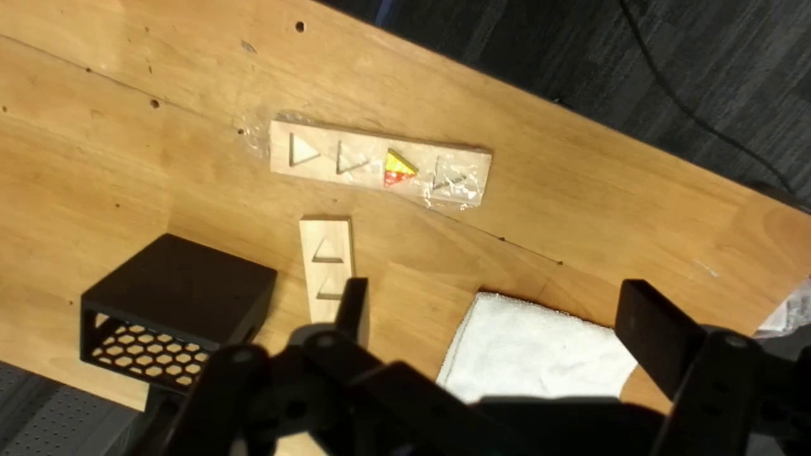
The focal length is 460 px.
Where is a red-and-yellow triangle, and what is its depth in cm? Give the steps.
Position in the image: (399, 170)
Edge pixels: (384, 167), (415, 167)
Size in the image = 415 - 384 = 31 px
Physical size ~ 3.0 cm
Distance = focal length * physical size / size in the image = 460 * 3.0 / 31 = 44.5 cm
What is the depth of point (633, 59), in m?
1.213
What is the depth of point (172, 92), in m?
0.460
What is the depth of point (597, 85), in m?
1.247
